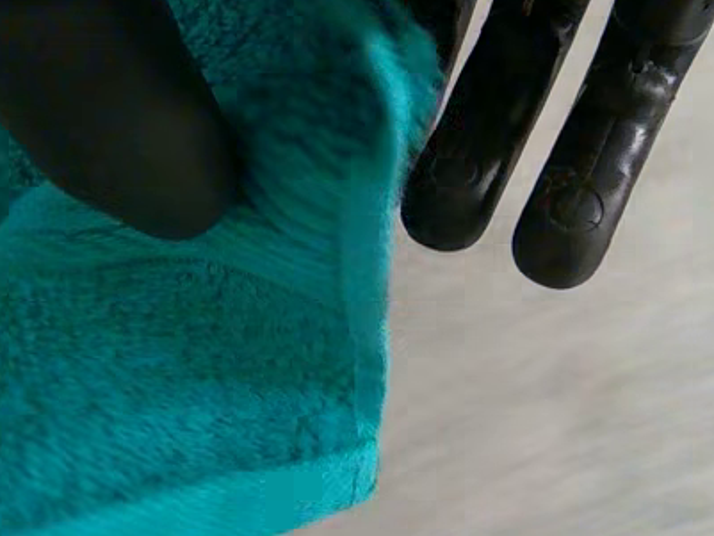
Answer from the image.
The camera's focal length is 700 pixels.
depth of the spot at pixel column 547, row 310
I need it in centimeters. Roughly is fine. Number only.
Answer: 61
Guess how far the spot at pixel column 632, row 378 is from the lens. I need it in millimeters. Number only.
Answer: 620
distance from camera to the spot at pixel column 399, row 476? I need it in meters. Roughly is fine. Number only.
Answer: 0.59
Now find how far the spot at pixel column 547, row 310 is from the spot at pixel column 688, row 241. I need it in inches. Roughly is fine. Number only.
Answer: 6
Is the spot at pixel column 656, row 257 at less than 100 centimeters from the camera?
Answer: Yes
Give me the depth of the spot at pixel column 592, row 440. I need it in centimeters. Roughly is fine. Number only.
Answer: 62
